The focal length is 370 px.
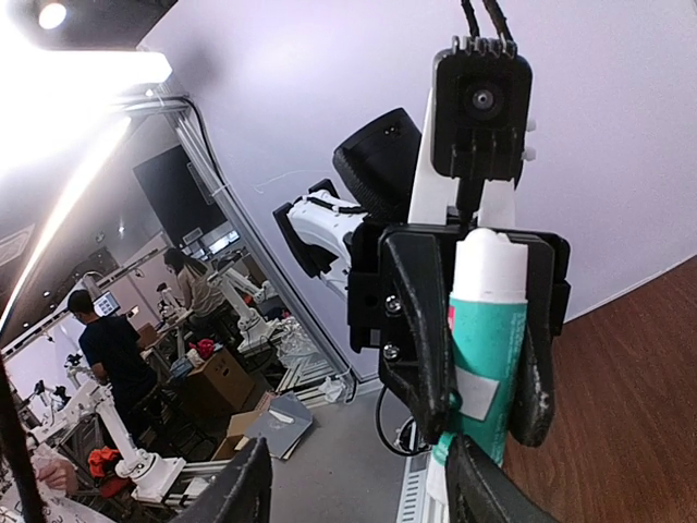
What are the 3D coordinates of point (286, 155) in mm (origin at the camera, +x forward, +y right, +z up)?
(649, -122, 189)

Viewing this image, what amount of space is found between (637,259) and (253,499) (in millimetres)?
757

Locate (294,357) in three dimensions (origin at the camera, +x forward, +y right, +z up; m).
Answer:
(1.074, -0.177, -0.296)

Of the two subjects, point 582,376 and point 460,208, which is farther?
point 582,376

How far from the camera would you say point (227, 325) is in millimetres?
3256

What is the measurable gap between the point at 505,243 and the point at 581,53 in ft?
2.004

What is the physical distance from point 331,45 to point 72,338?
3.448 meters

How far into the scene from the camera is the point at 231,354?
3.066 m

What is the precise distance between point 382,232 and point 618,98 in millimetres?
614

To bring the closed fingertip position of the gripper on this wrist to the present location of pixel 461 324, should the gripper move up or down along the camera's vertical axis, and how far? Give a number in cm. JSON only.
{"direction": "up", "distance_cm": 3.7}

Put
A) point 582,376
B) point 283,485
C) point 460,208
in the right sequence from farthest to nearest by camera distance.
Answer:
point 283,485, point 582,376, point 460,208

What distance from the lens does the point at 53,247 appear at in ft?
10.808

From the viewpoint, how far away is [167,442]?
247.0 centimetres

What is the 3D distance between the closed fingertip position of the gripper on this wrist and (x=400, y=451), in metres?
0.541

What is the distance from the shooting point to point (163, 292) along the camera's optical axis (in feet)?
11.168

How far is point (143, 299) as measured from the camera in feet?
11.146

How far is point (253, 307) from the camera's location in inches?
53.72

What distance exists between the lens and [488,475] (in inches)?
2.66

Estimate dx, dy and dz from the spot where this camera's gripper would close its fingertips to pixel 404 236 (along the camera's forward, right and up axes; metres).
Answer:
(0.046, 0.017, 0.063)

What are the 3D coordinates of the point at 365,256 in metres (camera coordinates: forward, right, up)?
(0.162, 0.005, 0.001)

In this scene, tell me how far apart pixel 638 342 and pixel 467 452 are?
56.1cm

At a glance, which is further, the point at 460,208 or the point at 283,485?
the point at 283,485

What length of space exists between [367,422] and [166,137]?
3513 mm

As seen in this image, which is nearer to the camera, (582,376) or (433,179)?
(433,179)

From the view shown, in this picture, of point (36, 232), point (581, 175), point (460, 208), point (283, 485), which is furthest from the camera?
point (36, 232)

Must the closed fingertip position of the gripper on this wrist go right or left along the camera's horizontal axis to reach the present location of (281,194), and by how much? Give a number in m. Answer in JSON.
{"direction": "left", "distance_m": 0.137}

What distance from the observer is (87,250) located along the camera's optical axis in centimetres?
338.9
